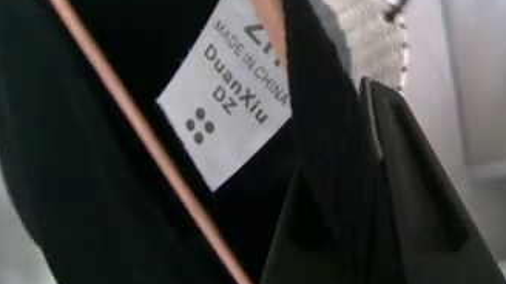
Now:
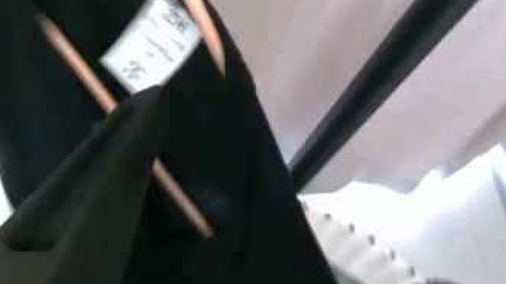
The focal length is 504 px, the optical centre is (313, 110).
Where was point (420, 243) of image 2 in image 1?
out of view
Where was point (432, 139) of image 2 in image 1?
out of view
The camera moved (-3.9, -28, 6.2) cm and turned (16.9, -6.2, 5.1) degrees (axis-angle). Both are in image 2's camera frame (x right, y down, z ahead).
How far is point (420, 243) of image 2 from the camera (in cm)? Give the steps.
Same point in image 1: out of view, so can't triangulate
Depth ≈ 129.2 cm
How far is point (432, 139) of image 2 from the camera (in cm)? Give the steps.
Same point in image 1: out of view, so can't triangulate
Depth ≈ 107.4 cm
